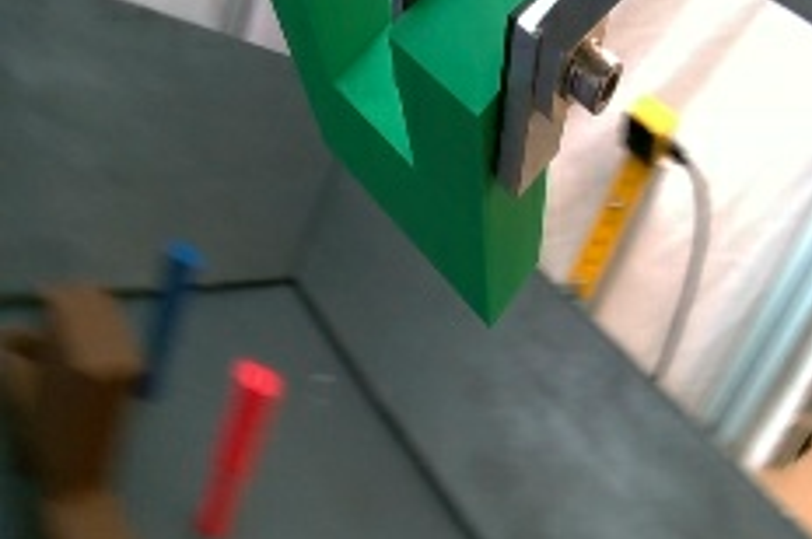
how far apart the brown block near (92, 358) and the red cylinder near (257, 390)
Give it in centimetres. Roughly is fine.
My estimate is 9 centimetres.
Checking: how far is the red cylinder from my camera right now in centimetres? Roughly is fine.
Depth: 34 centimetres.
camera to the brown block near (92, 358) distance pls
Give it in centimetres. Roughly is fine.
Its depth is about 29 centimetres.
